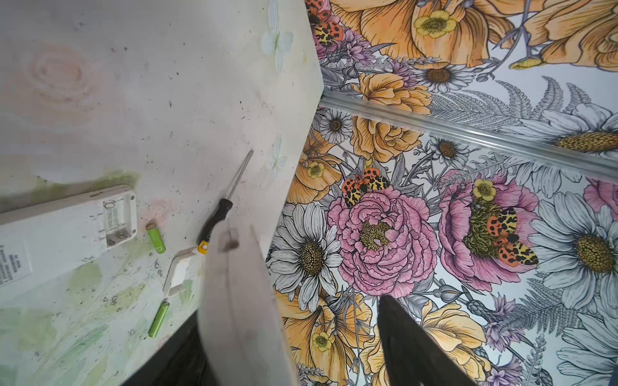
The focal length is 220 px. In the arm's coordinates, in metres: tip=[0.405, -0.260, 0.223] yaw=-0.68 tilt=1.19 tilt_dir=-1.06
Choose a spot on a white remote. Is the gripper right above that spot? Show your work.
White remote: pixel (60, 234)
Going straight down, the gripper lands at: (20, 171)
Error right in the image ≈ -0.015 m, after correcting for the viewing angle (in raw pixels, the point is right of the landing spot)
Error up in the image ≈ -0.042 m
Image right, in the arm's axes = (cos(yaw), sin(yaw)) = (cos(-0.68), sin(-0.68)) = (0.778, -0.629)
Image up, in the arm's axes = (-sin(yaw), cos(yaw)) = (0.629, 0.778)
Move = error right × image right + error up × image up = -0.015 × (0.778, -0.629) + (-0.042) × (0.629, 0.778) = (-0.038, -0.023) m
Goal = tip + move = (0.405, -0.260) + (-0.038, -0.023) = (0.367, -0.283) m
Distance to move = √((-0.038)² + (-0.023)²) = 0.044 m
Lined up (within 0.02 m)? 0.044 ≥ 0.02, so no
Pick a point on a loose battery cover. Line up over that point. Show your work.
Loose battery cover: pixel (179, 272)
Going straight down, the gripper lands at: (20, 171)
Error right in the image ≈ 0.030 m
Error up in the image ≈ -0.218 m
Image right, in the arm's axes = (cos(yaw), sin(yaw)) = (cos(-0.68), sin(-0.68)) = (0.778, -0.629)
Image up, in the arm's axes = (-sin(yaw), cos(yaw)) = (0.629, 0.778)
Move = error right × image right + error up × image up = 0.030 × (0.778, -0.629) + (-0.218) × (0.629, 0.778) = (-0.114, -0.188) m
Goal = tip + move = (0.405, -0.260) + (-0.114, -0.188) = (0.291, -0.448) m
Distance to move = √((-0.114)² + (-0.188)²) = 0.220 m
Lined up before moving (within 0.02 m)? 0.220 ≥ 0.02, so no
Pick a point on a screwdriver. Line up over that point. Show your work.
Screwdriver: pixel (218, 214)
Going straight down, the gripper lands at: (20, 171)
Error right in the image ≈ 0.122 m
Error up in the image ≈ -0.191 m
Image right, in the arm's axes = (cos(yaw), sin(yaw)) = (cos(-0.68), sin(-0.68)) = (0.778, -0.629)
Image up, in the arm's axes = (-sin(yaw), cos(yaw)) = (0.629, 0.778)
Move = error right × image right + error up × image up = 0.122 × (0.778, -0.629) + (-0.191) × (0.629, 0.778) = (-0.025, -0.225) m
Goal = tip + move = (0.405, -0.260) + (-0.025, -0.225) = (0.380, -0.485) m
Distance to move = √((-0.025)² + (-0.225)²) = 0.226 m
Lined up before moving (within 0.02 m)? 0.226 ≥ 0.02, so no
